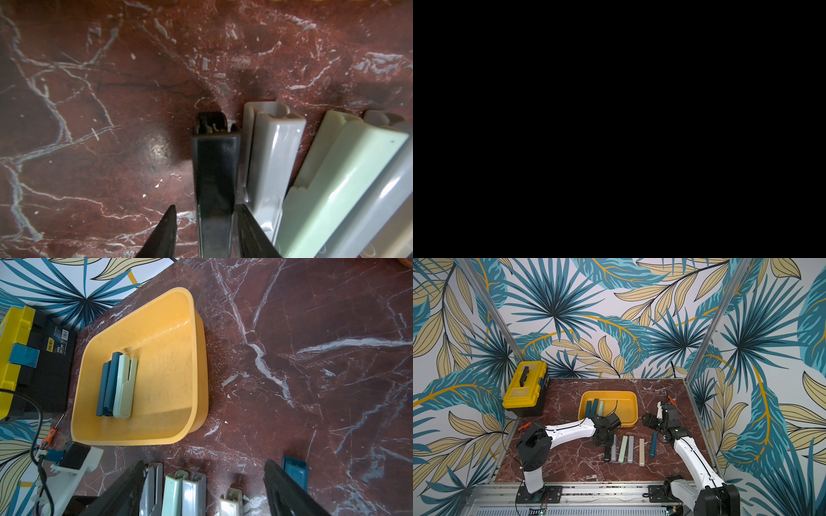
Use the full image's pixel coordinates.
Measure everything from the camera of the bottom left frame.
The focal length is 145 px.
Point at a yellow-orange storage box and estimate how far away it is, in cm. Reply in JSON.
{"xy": [165, 370], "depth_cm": 32.7}
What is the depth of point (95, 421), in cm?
38.5
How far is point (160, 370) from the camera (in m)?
0.33
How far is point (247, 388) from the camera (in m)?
0.24
